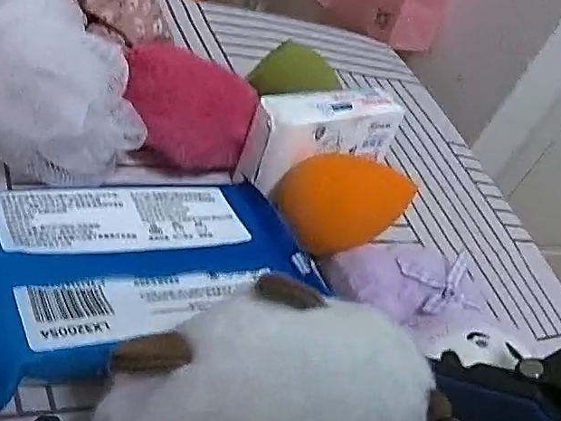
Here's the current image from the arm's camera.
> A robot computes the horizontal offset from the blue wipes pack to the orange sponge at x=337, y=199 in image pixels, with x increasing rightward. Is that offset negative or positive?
positive
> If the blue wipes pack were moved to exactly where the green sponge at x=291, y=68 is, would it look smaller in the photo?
yes
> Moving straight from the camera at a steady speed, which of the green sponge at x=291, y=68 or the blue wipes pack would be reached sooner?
the blue wipes pack
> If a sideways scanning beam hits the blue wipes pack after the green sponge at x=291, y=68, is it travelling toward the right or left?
left
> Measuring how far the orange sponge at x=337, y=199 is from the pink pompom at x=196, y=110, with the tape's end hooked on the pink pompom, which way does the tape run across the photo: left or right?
right
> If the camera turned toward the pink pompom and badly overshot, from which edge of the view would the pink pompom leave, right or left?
right
